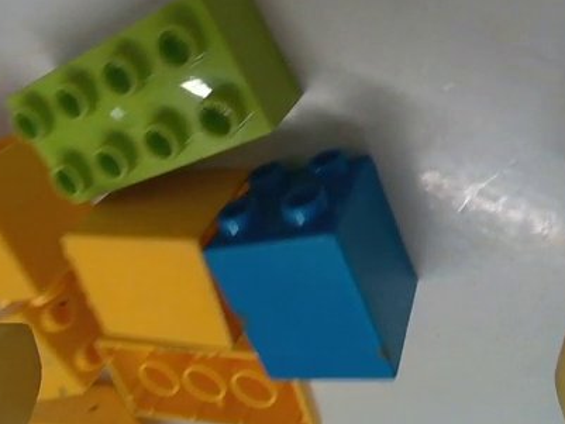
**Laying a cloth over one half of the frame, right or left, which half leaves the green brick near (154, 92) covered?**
left

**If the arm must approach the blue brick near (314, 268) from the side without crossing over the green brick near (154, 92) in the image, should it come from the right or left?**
right

